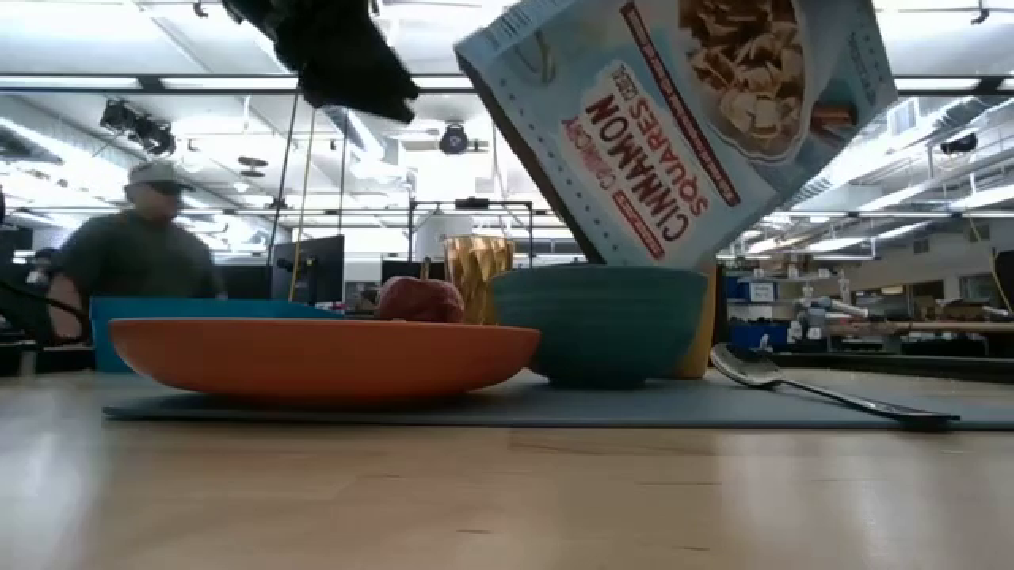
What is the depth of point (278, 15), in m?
0.305
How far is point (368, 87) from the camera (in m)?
0.405
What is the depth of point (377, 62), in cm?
34.5
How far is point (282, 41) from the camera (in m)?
0.361
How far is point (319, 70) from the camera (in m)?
0.403
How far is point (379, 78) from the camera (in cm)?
34.7
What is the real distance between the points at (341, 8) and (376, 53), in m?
0.032
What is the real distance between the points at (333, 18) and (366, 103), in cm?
8.1
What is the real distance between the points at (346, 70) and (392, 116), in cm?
6.4
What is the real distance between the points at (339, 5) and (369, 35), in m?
0.026
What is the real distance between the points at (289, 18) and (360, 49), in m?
0.051
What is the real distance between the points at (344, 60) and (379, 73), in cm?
2.3
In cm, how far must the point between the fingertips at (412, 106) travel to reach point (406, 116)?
2.3
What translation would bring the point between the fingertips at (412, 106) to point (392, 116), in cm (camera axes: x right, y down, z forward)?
-2.0, 0.1, 1.9
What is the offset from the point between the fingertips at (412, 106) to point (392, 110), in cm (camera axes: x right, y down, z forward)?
-2.0, -0.4, 1.9
